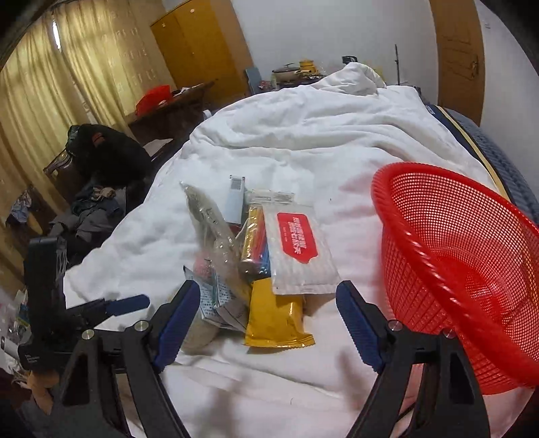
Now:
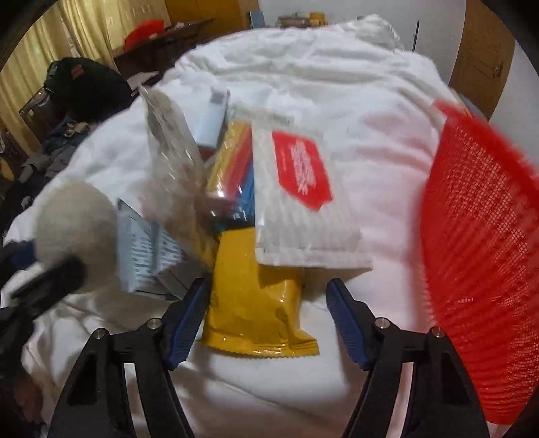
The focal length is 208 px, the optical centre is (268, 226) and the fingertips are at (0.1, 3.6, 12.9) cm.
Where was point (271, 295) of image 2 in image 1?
[283, 312]
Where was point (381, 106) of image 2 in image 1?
[358, 168]
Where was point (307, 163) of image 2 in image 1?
[300, 233]
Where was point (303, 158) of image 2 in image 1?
[297, 231]
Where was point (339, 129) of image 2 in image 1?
[325, 197]
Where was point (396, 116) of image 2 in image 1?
[369, 175]
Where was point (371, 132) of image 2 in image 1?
[349, 195]
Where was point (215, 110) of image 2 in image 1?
[235, 193]
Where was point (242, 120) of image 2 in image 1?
[257, 205]
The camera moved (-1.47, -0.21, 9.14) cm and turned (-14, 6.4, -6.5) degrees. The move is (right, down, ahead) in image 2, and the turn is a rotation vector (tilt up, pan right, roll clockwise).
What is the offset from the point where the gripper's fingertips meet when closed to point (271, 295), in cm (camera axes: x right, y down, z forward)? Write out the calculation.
In image 1: (283, 312)
Lens distortion: too large to triangulate
Estimated depth ≈ 9.8 cm
Right of the camera = (x - centre x) × depth / focal length = (271 - 268) × 9.8 / 208 = 0.1 cm
Down from the camera = (y - centre y) × depth / focal length = (295 - 226) × 9.8 / 208 = 3.3 cm
Offset = (right, down, depth) - fingertips = (0.1, 3.3, 9.8) - (0.1, 3.6, 12.9) = (0.0, -0.3, -3.1) cm
Between the fingers? maybe
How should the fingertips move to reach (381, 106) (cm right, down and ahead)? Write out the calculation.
In image 1: (358, 168)
Lens distortion: too large to triangulate
Estimated depth ≈ 19.0 cm
Right of the camera ≈ 13.6 cm
Down from the camera ≈ -14.4 cm
Offset = (right, down, depth) - fingertips = (13.6, -14.4, 19.0) - (0.1, 3.6, 12.9) = (13.5, -18.0, 6.1) cm
Between the fingers? no
